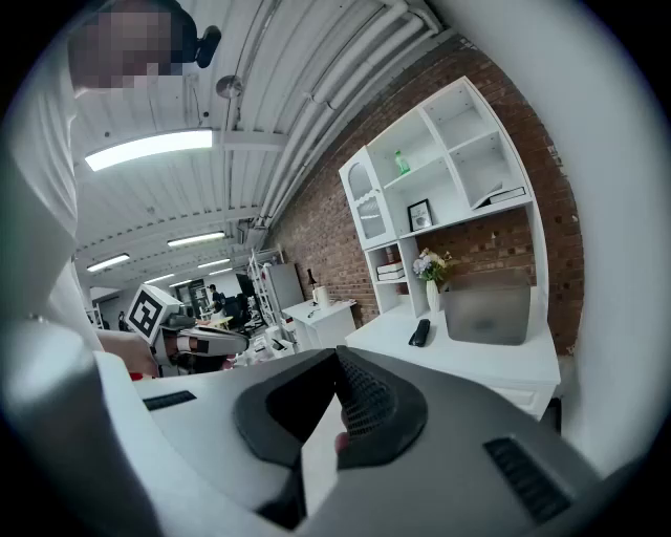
How far is the spot at x=242, y=282 from where the picture was taken in centimeters? Roughly is fine. I'd say 385 cm.
Verify: the spot at x=455, y=275 has smaller depth from the camera than the spot at x=190, y=257. Yep.
Given the spot at x=421, y=215 and the spot at x=428, y=328, return the one closer to the camera. The spot at x=428, y=328 is closer to the camera.
Camera-to-spot at x=467, y=316 range in centimeters? Roughly is fine. About 51 cm from the camera.
Give me the range from the camera to the spot at x=460, y=296. I need it in centimeters. Roughly is fine. It's about 51 cm away.
